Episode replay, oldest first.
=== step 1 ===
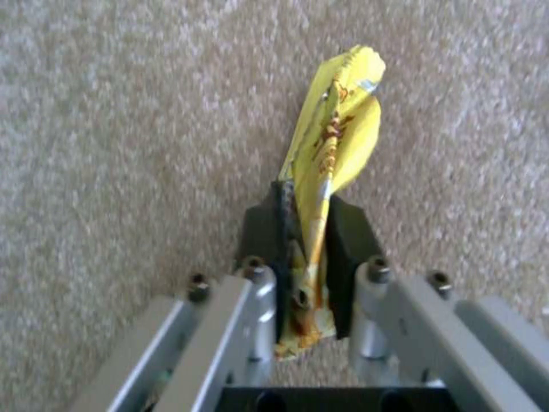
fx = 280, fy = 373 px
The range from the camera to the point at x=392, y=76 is 5.6 in.
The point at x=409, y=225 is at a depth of 5.2 in.
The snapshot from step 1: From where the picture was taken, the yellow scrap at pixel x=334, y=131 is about 4.4 in away.
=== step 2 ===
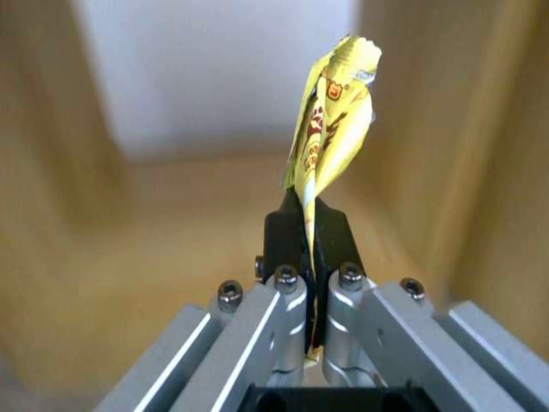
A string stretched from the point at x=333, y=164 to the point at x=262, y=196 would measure 9.2 in.
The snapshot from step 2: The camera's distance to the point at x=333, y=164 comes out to 4.6 in.
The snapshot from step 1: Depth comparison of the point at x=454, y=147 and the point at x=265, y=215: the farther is the point at x=454, y=147.
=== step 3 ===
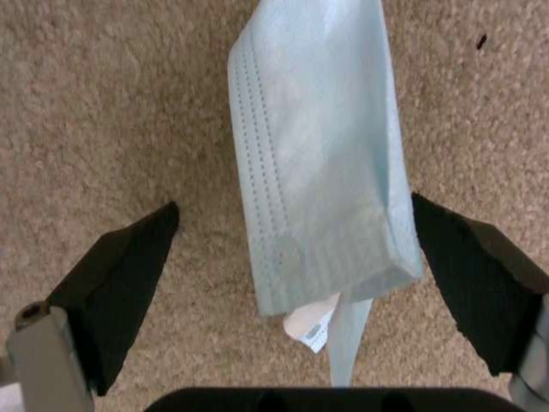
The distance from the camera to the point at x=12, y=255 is 4.3 in.
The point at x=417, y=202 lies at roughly 4.5 in from the camera.
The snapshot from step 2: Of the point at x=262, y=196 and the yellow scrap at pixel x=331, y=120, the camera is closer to the yellow scrap at pixel x=331, y=120.
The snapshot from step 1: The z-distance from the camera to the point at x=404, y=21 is 5.8 in.
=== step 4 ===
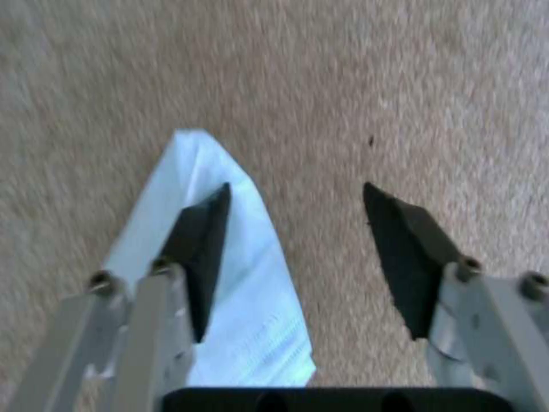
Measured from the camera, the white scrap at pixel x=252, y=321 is 6.0 in away.
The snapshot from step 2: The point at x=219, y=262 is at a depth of 12.3 in.
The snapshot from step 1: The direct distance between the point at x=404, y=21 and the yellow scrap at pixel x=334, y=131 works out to 3.1 in.
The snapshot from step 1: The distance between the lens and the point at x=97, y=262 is 5.1 in.
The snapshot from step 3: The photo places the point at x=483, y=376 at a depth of 6.0 in.
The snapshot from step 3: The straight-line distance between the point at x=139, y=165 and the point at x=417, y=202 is 4.5 in.
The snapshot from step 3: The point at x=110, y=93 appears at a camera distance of 4.1 in.
